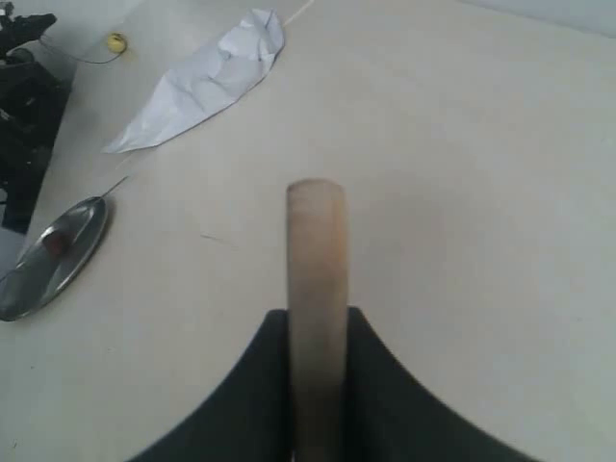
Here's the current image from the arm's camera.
[request] For this image, determine the depth of the surface at <145, 439>.
[reply] roughly 36.3 cm
[request] The surface at <270, 136> — depth?
[reply] roughly 55.8 cm
[request] Between the surface at <145, 439> and the surface at <544, 399>, what's the distance?
[reply] roughly 28.3 cm
[request] How far apart are the surface at <207, 218> and the surface at <499, 213> in real space, point to point?
[reply] roughly 31.4 cm
[request] is the camera less than 40 cm away from the surface at <499, 213>
[reply] yes
